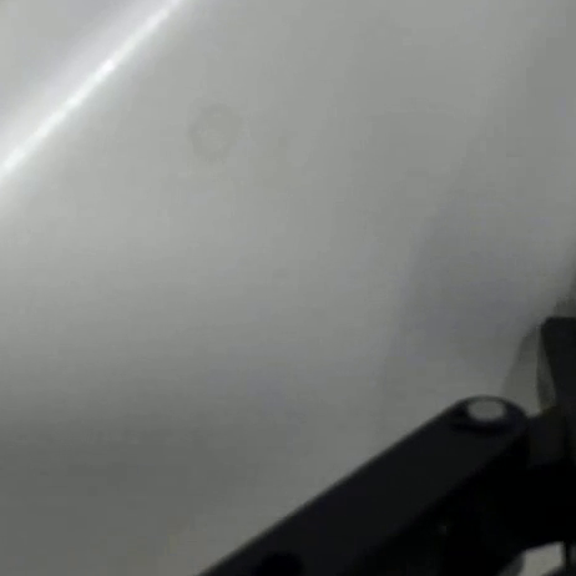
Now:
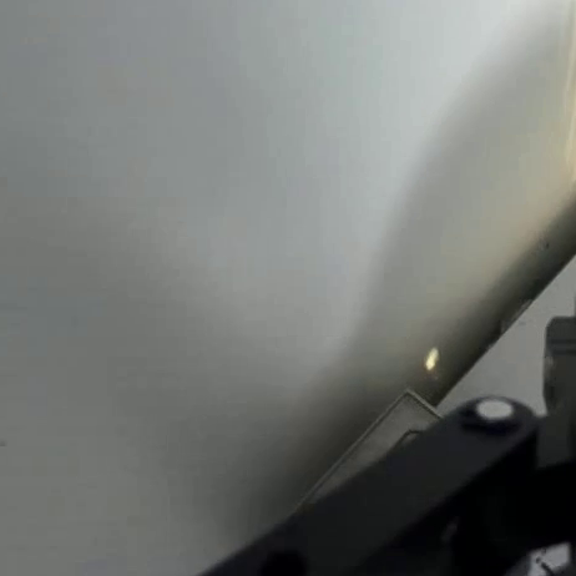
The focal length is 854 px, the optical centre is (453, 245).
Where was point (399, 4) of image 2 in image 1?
out of view
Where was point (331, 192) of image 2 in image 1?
out of view
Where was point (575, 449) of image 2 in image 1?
on the gripper
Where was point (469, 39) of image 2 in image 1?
out of view
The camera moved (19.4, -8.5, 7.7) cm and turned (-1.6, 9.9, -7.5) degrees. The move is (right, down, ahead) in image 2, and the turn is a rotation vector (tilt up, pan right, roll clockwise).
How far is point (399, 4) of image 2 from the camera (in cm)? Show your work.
Match in image 1: out of view, so can't triangulate
Depth ≈ 22.5 cm
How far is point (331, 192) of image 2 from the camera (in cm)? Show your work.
Match in image 1: out of view, so can't triangulate
Depth ≈ 24.1 cm
